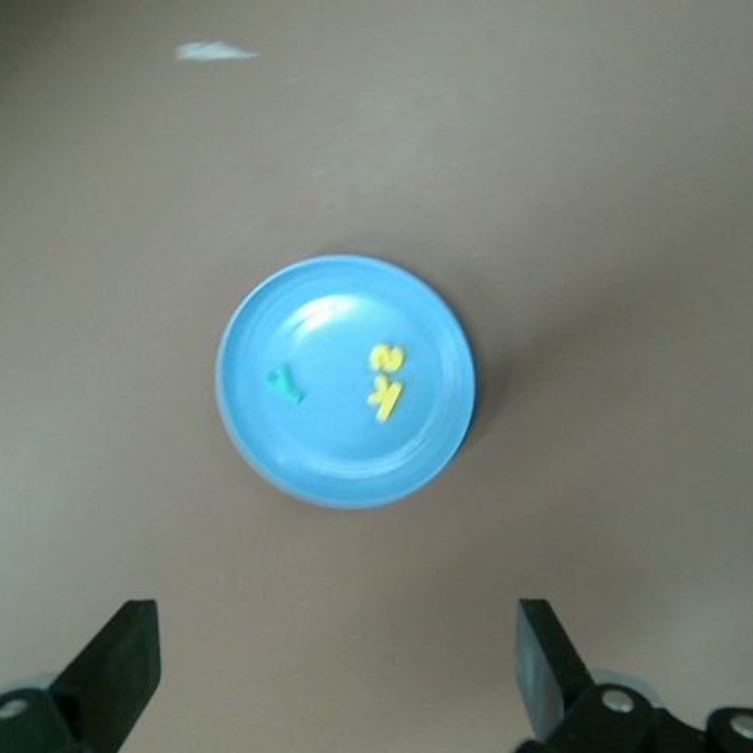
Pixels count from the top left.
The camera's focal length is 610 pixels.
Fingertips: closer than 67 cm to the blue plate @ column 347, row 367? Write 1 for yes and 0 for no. 1
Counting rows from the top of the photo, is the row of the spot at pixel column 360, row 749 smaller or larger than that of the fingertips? larger
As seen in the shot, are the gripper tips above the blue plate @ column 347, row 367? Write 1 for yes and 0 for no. 0
